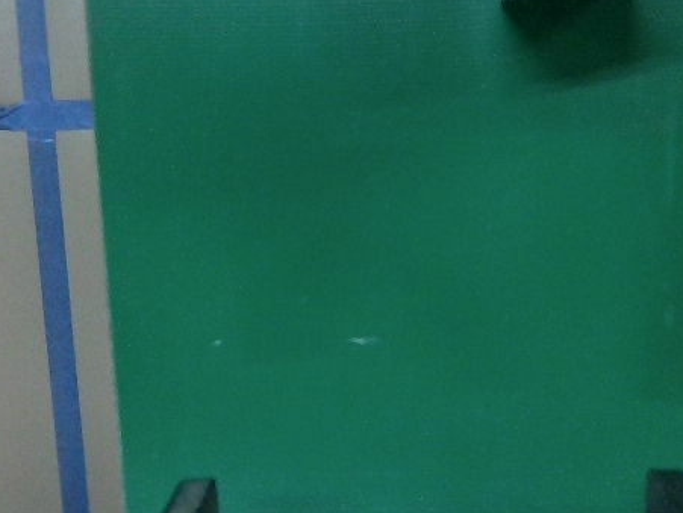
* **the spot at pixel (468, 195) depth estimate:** 16 cm
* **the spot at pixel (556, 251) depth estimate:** 16 cm
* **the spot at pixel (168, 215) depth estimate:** 17 cm
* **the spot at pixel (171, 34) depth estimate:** 16 cm
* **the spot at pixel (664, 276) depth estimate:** 15 cm
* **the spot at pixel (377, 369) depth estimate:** 17 cm
